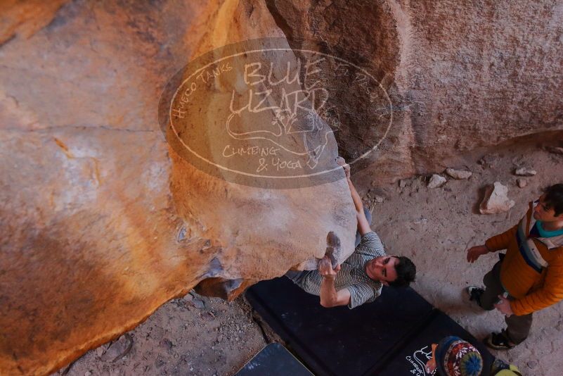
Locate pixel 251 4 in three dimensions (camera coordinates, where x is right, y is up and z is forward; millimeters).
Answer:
(-118, 732, 1758)

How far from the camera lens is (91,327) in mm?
1252

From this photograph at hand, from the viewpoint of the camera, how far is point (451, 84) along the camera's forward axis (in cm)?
229

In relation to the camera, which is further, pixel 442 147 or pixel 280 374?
pixel 442 147

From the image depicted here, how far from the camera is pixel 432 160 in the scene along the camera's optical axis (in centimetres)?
285

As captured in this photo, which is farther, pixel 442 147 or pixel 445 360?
pixel 442 147

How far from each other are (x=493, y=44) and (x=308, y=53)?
2.92 ft

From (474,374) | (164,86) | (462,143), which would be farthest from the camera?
(462,143)

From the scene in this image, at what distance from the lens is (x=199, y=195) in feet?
4.90

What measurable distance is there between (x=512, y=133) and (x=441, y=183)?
1.75 feet

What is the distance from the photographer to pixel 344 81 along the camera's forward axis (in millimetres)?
2240

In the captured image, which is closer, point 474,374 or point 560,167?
point 474,374

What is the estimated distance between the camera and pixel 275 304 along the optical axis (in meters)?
2.51

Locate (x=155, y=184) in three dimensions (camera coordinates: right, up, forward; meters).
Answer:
(-0.35, 0.01, 1.24)

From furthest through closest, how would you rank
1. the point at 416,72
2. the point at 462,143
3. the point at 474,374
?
1. the point at 462,143
2. the point at 416,72
3. the point at 474,374

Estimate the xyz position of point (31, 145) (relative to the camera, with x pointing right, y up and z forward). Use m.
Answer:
(-0.59, 0.10, 1.04)

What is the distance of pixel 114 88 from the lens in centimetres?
112

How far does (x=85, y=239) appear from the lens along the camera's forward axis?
114 centimetres

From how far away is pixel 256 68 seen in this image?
5.65ft

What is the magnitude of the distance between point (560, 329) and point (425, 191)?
3.63 ft

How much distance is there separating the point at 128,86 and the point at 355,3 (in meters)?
1.19

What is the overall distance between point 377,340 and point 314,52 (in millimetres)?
1552

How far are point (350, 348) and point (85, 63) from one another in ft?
6.35
